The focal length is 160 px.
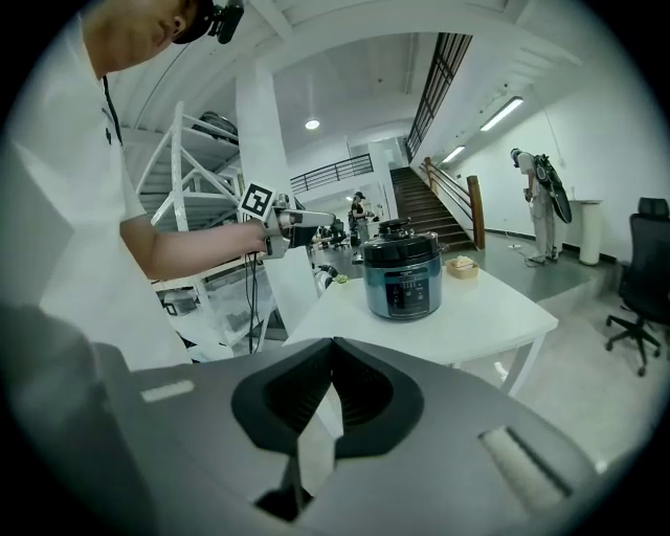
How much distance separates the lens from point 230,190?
100.6cm

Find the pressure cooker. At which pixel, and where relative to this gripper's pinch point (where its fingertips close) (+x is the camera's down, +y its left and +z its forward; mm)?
(400,277), offset (-16, -167, 272)

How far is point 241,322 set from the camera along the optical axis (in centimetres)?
91.1

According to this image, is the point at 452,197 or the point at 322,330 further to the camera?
the point at 452,197

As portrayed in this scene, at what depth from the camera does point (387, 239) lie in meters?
0.449

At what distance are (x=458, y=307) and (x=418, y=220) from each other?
11.288 feet

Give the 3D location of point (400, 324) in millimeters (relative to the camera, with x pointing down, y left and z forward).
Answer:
(185, -194, 443)

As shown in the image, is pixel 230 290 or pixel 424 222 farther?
pixel 424 222

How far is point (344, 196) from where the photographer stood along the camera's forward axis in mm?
6725

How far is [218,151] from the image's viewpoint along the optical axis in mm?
871

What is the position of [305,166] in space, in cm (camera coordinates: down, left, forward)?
(-431.1, 138.9, 640.6)

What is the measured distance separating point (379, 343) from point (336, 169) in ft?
23.824

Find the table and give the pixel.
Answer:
(492, 313)

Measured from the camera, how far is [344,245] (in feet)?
20.358

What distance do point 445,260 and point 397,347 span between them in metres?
2.474

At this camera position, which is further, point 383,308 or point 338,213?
point 338,213

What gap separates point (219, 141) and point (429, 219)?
3.788 metres

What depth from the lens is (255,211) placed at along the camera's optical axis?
277mm

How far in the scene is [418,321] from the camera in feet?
1.402
